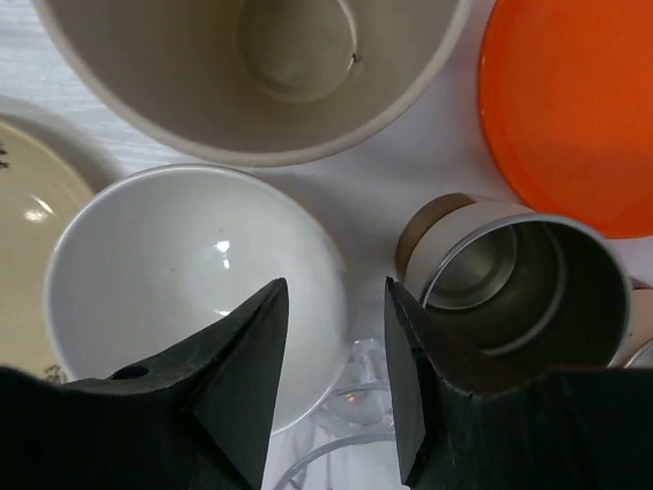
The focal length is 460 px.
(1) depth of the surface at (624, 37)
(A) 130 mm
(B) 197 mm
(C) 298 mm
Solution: B
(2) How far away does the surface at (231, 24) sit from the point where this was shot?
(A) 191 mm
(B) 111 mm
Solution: A
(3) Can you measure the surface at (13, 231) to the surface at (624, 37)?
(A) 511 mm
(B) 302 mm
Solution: B
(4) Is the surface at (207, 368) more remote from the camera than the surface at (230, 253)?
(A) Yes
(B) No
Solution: B
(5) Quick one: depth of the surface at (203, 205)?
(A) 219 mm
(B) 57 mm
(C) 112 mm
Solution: A
